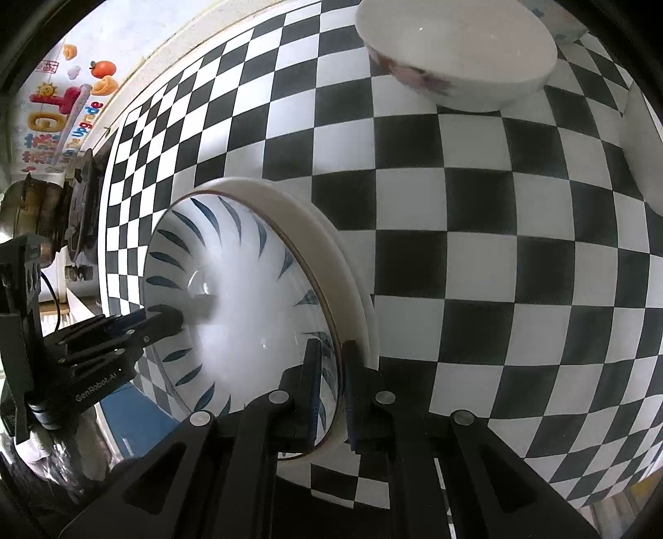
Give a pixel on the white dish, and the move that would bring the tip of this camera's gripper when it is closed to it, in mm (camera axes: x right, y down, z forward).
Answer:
(327, 257), offset (-2, -47, -14)

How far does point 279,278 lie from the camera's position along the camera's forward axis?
0.482 ft

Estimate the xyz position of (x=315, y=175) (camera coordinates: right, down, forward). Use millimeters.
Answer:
(-10, -71, 160)

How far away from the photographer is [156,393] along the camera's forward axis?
0.28 metres

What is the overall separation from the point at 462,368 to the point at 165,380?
22.8 cm

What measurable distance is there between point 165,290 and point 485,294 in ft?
0.75

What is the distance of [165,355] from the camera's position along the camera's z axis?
17.7 cm

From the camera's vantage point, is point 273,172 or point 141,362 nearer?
point 273,172

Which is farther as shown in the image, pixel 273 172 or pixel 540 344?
pixel 273 172

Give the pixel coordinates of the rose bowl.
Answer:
(455, 61)

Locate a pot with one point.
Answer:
(37,215)

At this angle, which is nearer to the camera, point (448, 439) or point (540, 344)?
point (448, 439)

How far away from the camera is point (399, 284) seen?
0.477 ft

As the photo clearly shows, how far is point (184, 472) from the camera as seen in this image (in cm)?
4.3

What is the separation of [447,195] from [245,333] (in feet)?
0.51

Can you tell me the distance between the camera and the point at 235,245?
0.514 feet

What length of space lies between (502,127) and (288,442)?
0.624ft

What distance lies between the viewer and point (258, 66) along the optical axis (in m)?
0.17

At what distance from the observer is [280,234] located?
11.6 cm

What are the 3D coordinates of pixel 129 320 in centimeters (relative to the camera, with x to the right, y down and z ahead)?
(-16.3, 3.2, 16.0)
